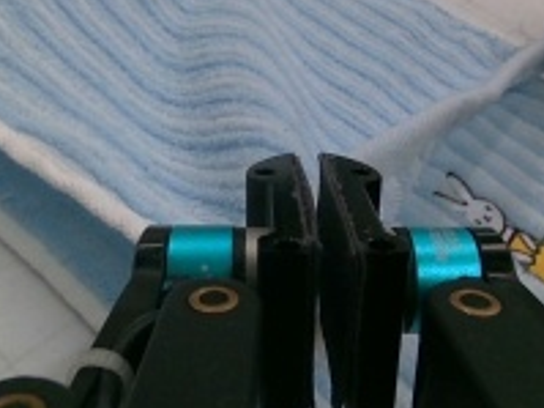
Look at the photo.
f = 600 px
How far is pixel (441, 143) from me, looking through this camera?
24.3cm
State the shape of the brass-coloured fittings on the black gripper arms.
Round rings
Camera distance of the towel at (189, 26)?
24.3cm
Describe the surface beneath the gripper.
The gripper is above a ribbed, light blue cloth lying on a pale surface.
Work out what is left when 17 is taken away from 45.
Taking 17 away from 45 leaves 28.
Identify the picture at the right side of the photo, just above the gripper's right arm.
It is a cartoon of a white rabbit with long ears.
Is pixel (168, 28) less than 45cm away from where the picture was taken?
yes
